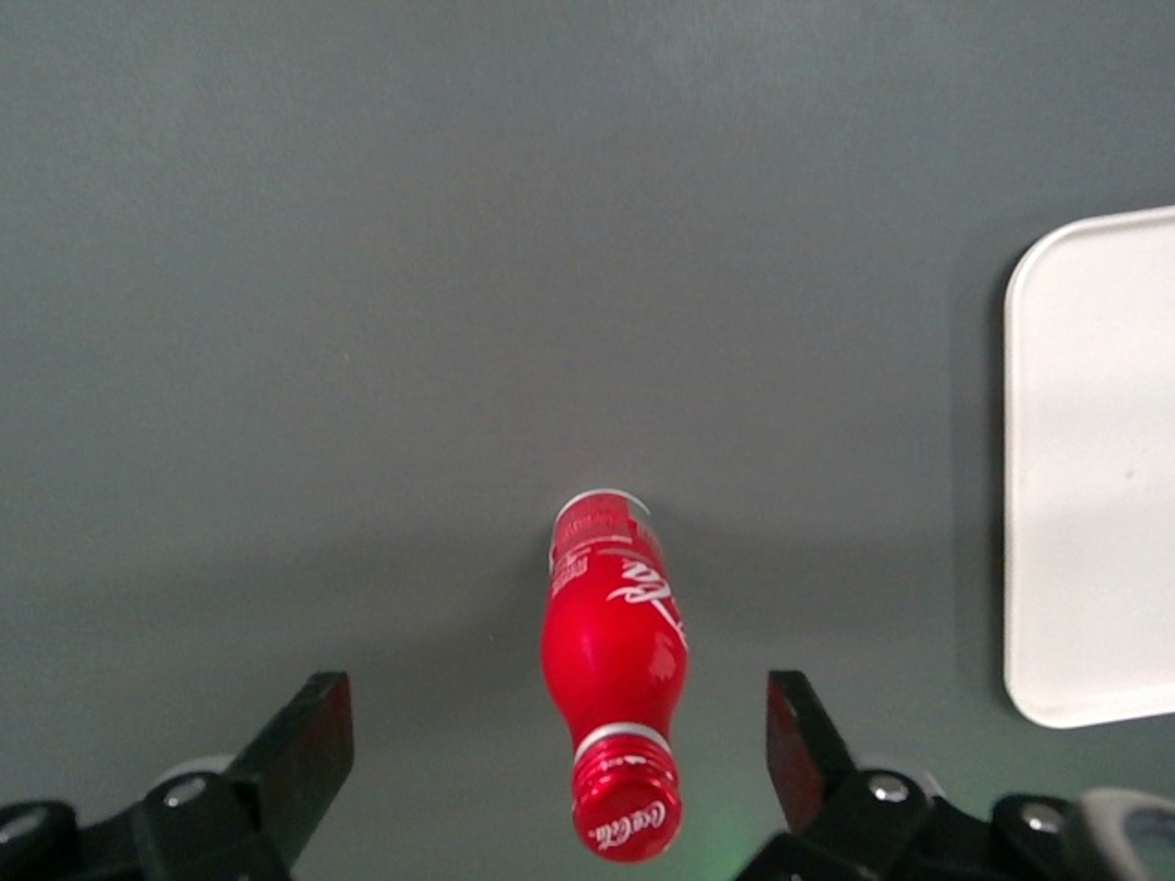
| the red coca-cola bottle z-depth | 22.3 centimeters. |
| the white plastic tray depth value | 37.6 centimeters. |
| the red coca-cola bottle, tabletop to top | 18.1 centimeters. |
